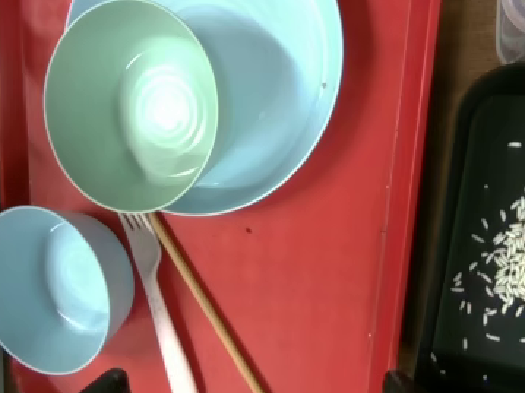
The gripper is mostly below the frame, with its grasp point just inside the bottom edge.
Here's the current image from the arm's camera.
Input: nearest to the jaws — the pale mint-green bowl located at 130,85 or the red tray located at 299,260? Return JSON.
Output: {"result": "red tray"}
